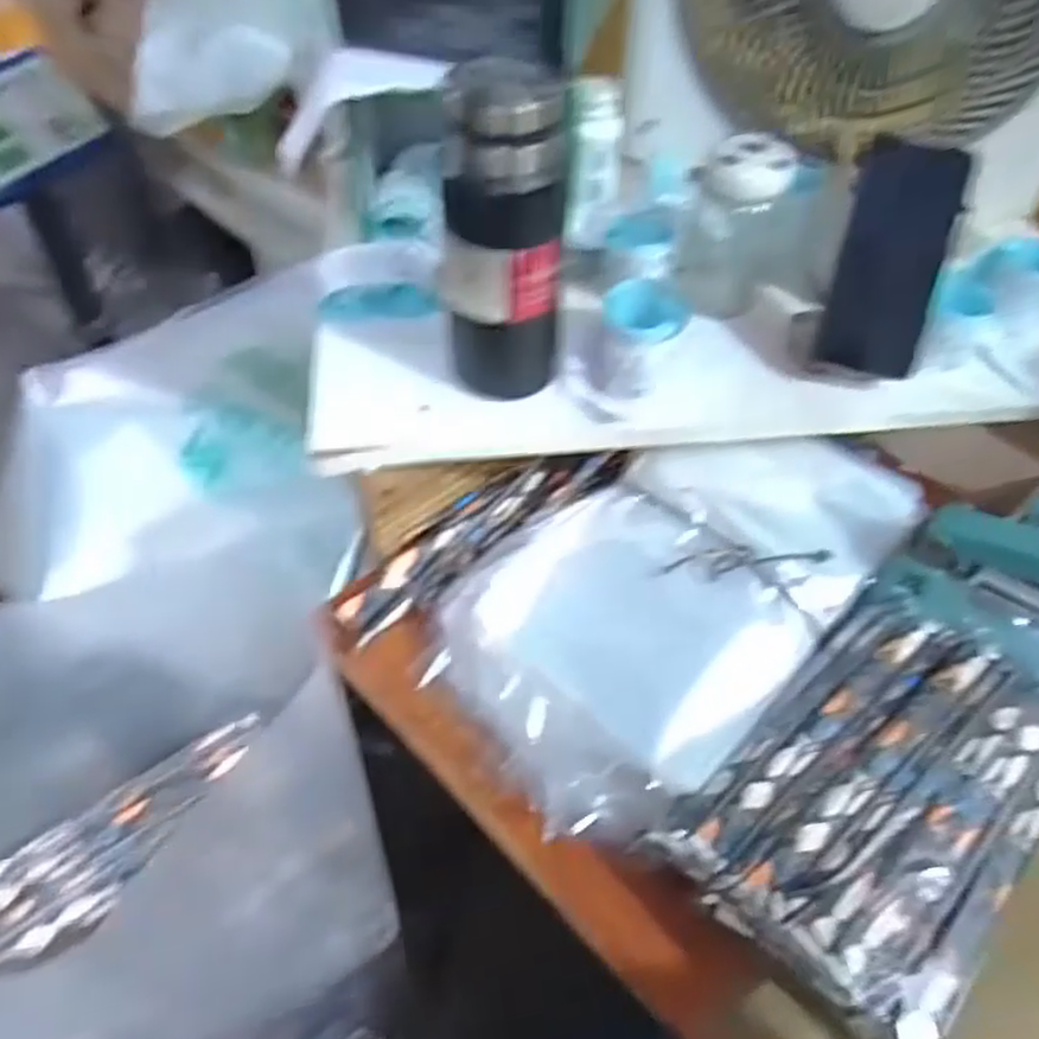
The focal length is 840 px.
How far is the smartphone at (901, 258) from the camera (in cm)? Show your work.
Edges: (923, 144), (861, 375)
Real size across the line of sight ≈ 17.8 cm
Apparent size = √((923 − 861)² + (375 − 144)²) = 239 px
Distance = focal length × real size ÷ apparent size = 840 × 17.8 ÷ 239 = 62.6 cm
